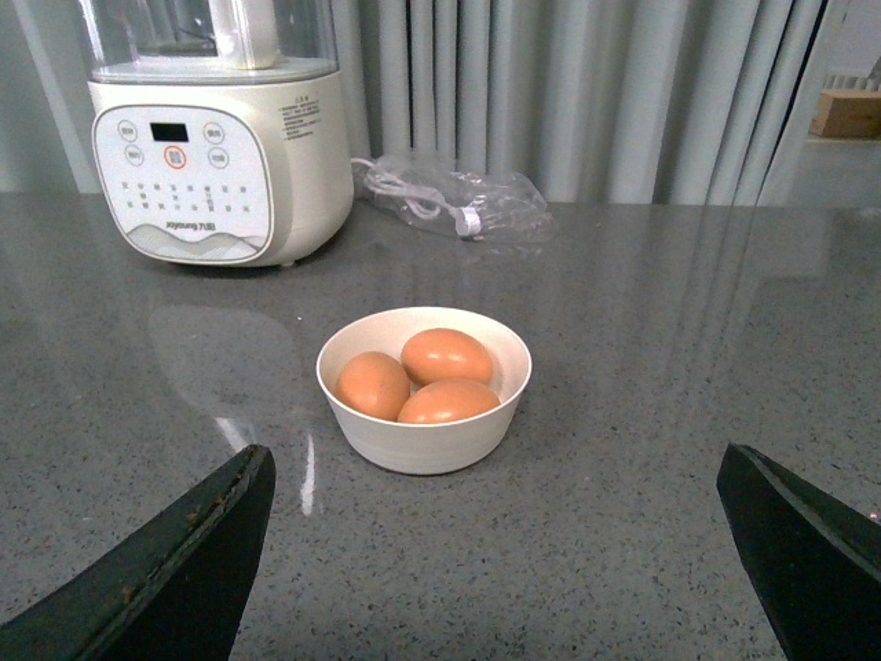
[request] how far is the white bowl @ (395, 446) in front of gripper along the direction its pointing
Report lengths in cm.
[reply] ~13.1 centimetres
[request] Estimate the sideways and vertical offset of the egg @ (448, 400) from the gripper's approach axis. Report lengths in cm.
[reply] left by 0.5 centimetres, down by 9.5 centimetres
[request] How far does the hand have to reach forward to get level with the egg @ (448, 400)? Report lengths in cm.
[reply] ~14.7 centimetres
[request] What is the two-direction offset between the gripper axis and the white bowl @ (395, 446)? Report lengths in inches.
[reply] left by 1.2 inches, down by 4.4 inches
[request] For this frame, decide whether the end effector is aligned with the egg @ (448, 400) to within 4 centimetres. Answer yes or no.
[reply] no
